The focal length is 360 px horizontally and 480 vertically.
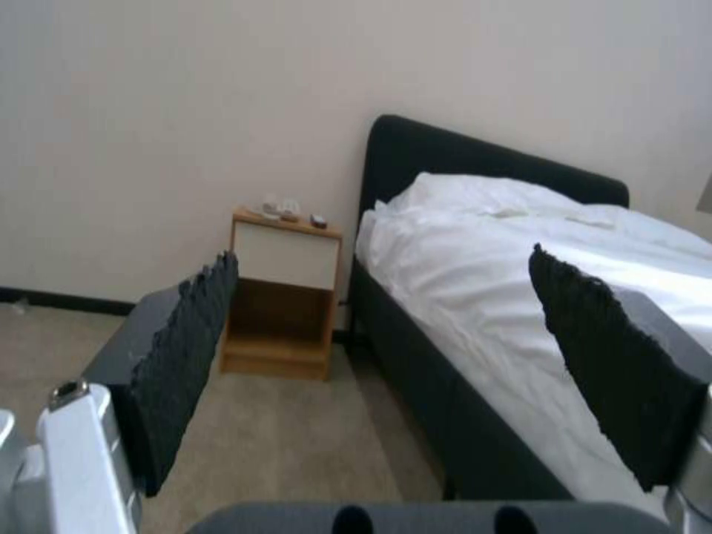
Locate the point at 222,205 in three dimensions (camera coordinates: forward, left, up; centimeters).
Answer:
(153.6, 57.3, 20.3)

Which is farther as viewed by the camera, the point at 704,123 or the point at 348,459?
the point at 704,123

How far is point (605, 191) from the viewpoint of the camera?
1.897 metres

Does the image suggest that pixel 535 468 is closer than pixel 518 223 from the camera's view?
Yes

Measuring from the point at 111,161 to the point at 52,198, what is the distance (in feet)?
0.806

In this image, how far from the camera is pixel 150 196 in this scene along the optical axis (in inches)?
57.97

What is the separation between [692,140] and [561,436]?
2.311 m

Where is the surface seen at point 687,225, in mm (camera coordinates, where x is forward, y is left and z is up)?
(2085, -1926, 187)

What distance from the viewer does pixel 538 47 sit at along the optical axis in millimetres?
1718

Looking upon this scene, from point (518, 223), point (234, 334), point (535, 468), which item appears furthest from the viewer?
point (234, 334)

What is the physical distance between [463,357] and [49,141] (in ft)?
5.298

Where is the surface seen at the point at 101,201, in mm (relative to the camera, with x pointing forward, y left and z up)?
(1438, 1021, 203)

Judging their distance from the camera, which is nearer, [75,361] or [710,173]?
[75,361]

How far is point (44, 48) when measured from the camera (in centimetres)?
132.5

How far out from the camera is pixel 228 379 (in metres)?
1.261

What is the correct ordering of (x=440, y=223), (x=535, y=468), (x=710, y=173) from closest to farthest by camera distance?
(x=535, y=468)
(x=440, y=223)
(x=710, y=173)

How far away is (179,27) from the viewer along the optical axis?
1.401 meters

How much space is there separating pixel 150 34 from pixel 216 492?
1294 millimetres

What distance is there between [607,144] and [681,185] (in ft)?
1.839

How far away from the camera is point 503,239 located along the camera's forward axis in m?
0.720

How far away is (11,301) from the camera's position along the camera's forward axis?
1420 mm

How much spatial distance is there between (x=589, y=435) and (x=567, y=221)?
1.028 m

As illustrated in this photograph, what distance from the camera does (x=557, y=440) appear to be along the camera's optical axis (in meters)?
0.484
